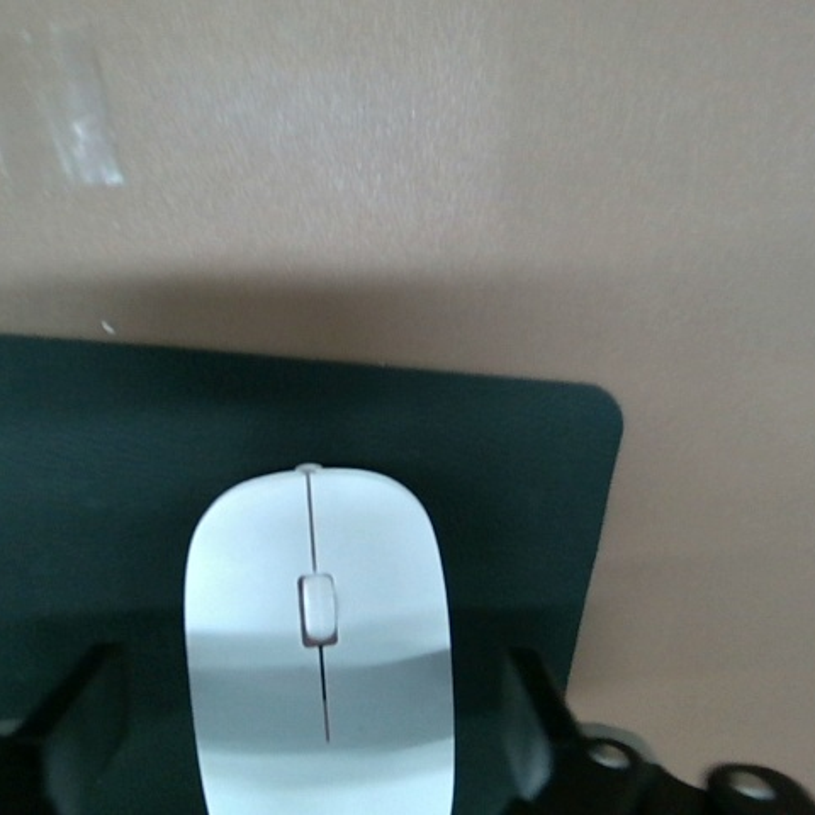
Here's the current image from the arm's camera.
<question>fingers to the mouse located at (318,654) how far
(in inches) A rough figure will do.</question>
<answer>1 inch.</answer>
